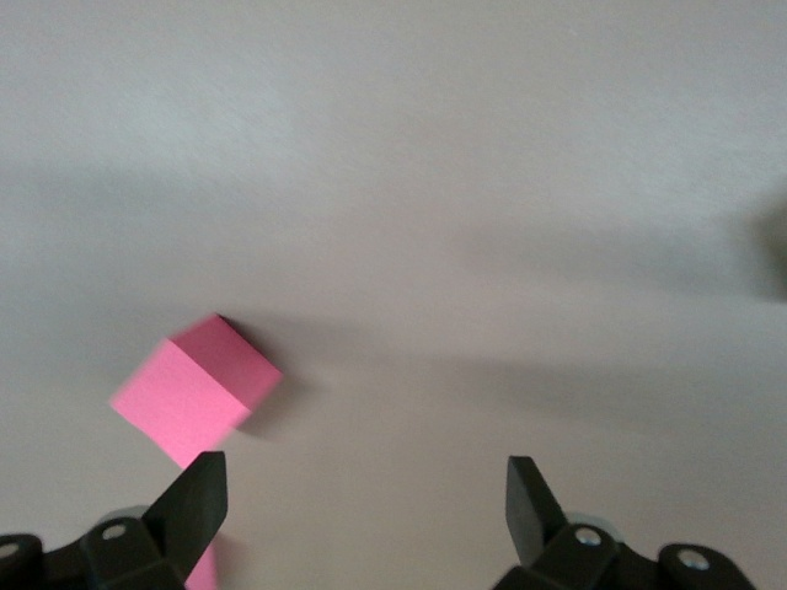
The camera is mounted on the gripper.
[request] Does the red block measure wider than 4 cm across? Yes or no?
[reply] yes
[request] The red block — depth? Tell me briefly.
[reply] The distance from the camera to the red block is 27.0 cm.
